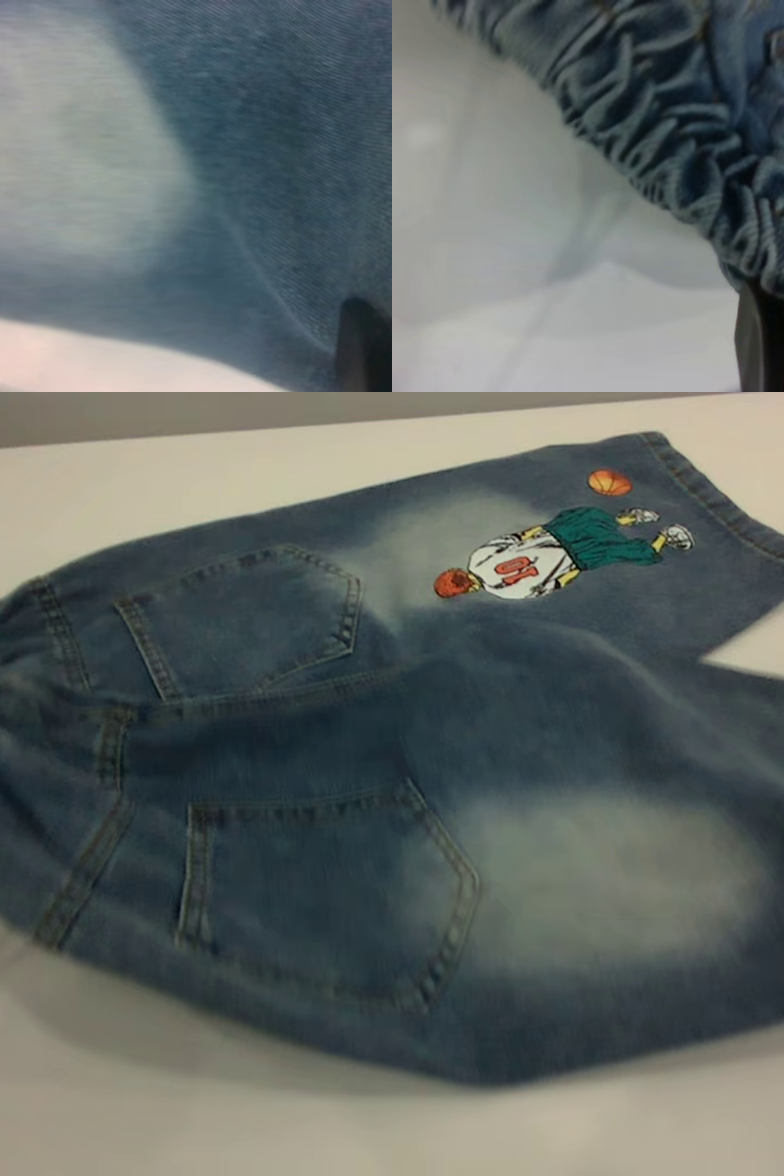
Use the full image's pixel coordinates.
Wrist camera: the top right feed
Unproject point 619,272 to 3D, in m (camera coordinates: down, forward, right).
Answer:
(0.040, 0.263, 0.017)

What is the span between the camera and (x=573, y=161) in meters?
0.234

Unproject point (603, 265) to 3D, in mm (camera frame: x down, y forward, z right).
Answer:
(36, 258, 8)

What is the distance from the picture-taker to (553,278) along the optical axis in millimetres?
248

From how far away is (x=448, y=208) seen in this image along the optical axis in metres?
0.218

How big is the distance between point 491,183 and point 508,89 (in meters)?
0.042

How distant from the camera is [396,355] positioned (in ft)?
0.752

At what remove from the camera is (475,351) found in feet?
0.801

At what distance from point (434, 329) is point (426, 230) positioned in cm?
4.9

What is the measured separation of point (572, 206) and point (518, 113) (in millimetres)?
52

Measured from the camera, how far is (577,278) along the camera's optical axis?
0.833 ft

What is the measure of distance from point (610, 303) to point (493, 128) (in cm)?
11.3

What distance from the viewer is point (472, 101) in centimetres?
21.0

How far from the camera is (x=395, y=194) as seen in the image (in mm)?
208

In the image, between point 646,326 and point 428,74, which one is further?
point 646,326

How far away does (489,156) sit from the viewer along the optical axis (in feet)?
0.718

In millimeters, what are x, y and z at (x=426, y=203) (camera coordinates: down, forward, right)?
(3, 213, -67)

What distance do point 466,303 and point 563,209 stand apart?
6.2 centimetres

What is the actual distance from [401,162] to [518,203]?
5.2 cm
